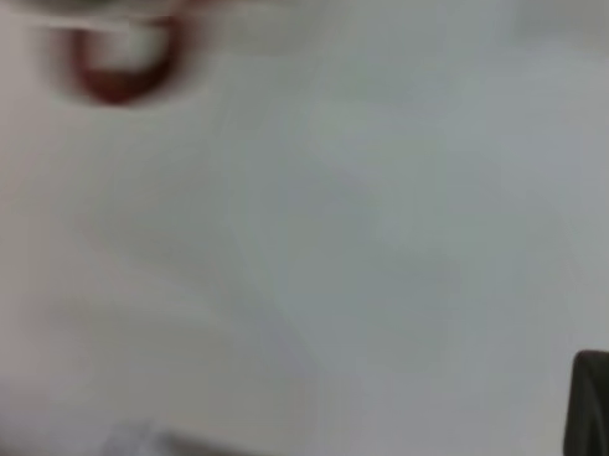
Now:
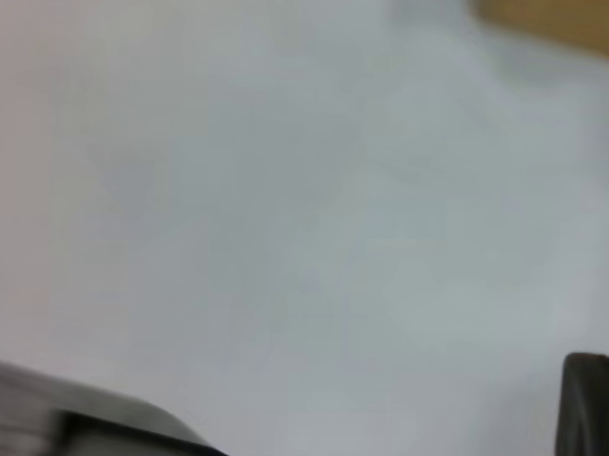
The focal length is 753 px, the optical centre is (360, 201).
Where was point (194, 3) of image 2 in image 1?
[467, 93]
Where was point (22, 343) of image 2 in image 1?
[349, 455]
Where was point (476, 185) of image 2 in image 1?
out of view
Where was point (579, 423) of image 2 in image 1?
on the gripper
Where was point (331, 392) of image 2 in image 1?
out of view
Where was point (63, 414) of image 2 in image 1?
out of view
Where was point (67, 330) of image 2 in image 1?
[389, 441]
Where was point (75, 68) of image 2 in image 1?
[356, 183]
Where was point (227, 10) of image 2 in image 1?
[505, 94]
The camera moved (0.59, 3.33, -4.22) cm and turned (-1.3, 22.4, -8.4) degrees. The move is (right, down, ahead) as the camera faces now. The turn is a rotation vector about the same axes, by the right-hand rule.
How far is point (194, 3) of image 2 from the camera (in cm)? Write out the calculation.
In image 1: (467, 93)
Lens distortion: small
With the camera's turn undone = (467, 93) rotated by (1.3, -22.4, 8.4) degrees = (185, 68)
Parallax in y = 68 - 3 = 65 px
Pixels from centre = 68 - 201 = -133 px
Depth = (focal length · move down - pixels from centre · move ahead) / parallax = (753 · 3.33 - (-133) · (-4.22)) / 65 = (2507.49 - 561.26) / 65 = 1946.23 / 65 = 29.9 cm
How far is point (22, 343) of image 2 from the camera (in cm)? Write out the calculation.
In image 1: (349, 455)
Lens distortion: small
With the camera's turn undone = (349, 455) rotated by (1.3, -22.4, 8.4) degrees = (-2, 432)
Parallax in y = 432 - 343 = 89 px
Pixels from centre = 432 - 201 = 231 px
Depth = (focal length · move down - pixels from centre · move ahead) / parallax = (753 · 3.33 - 231 · (-4.22)) / 89 = (2507.49 - (-974.82)) / 89 = 3482.31 / 89 = 39.1 cm
